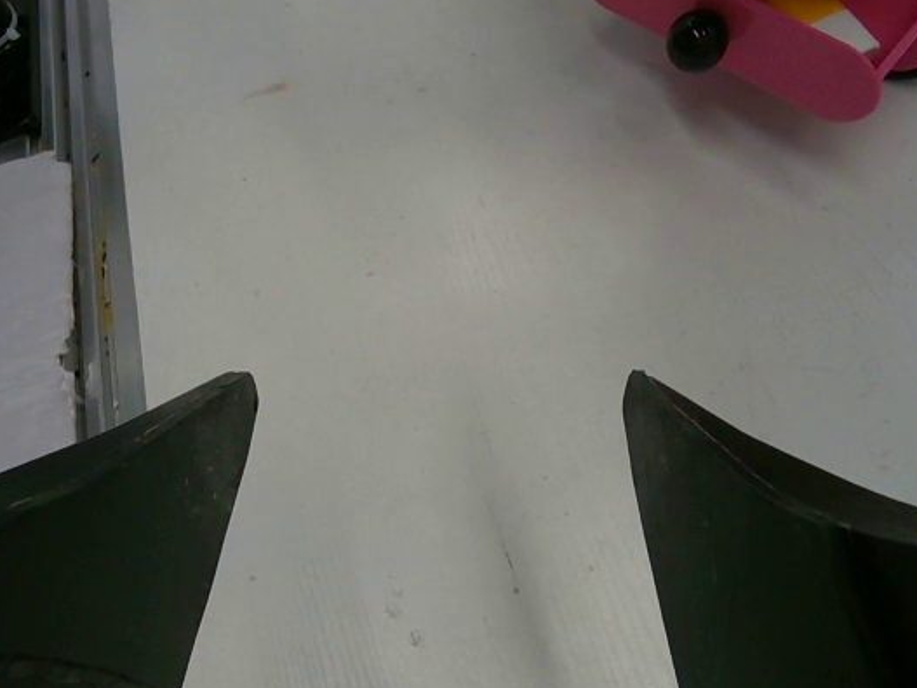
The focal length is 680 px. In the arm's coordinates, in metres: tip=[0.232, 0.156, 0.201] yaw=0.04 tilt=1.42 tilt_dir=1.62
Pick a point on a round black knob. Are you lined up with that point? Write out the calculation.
Round black knob: pixel (700, 32)
Where the gripper would land if lowered vertically: (477, 559)
Gap right in the picture: about 0.114 m
Gap up in the picture: about 0.233 m
Picture right, in the arm's axes = (cos(yaw), sin(yaw)) = (cos(0.04), sin(0.04)) = (0.999, 0.040)
Picture up, in the arm's axes = (-sin(yaw), cos(yaw)) = (-0.040, 0.999)
Move = gap right * picture right + gap up * picture up = 0.114 * (0.999, 0.040) + 0.233 * (-0.040, 0.999) = (0.105, 0.237) m
New position = tip + move = (0.232, 0.156) + (0.105, 0.237) = (0.337, 0.393) m
Distance to move = sqrt(0.105^2 + 0.237^2) = 0.259 m
Lined up (within 0.02 m)? 0.259 >= 0.02, so no
